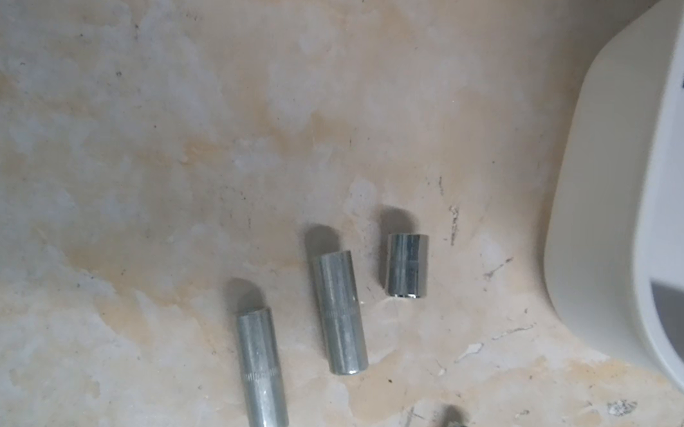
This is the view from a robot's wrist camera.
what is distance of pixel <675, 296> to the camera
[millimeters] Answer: 217 mm
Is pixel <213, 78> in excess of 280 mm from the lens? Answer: No
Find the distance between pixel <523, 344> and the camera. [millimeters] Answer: 204 mm
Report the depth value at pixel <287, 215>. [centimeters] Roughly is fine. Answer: 19 cm
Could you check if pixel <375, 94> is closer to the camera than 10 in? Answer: Yes
